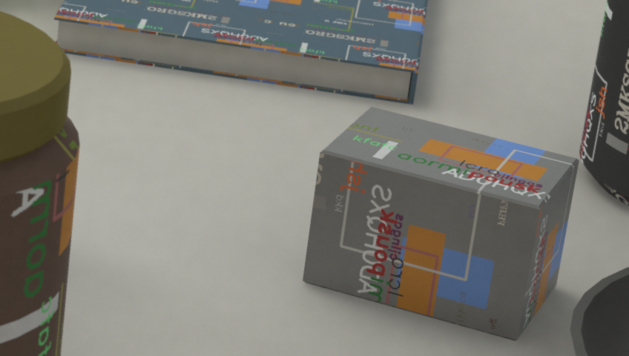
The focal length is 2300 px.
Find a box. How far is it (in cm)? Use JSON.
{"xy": [440, 221], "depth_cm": 68.2}
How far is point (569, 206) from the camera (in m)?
0.712
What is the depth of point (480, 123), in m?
0.850
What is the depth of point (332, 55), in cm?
85.7
